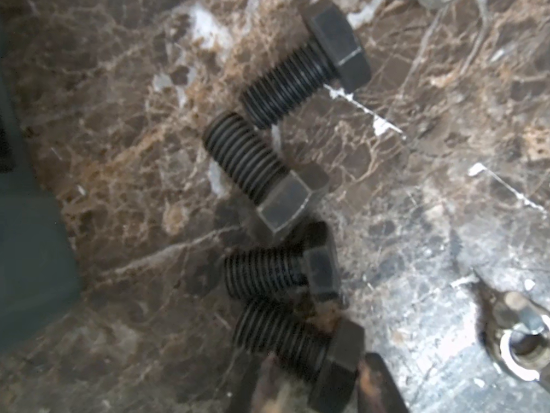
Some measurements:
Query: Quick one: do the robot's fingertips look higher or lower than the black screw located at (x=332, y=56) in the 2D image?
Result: Lower
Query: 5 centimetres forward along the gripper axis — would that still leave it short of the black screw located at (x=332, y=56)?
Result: No
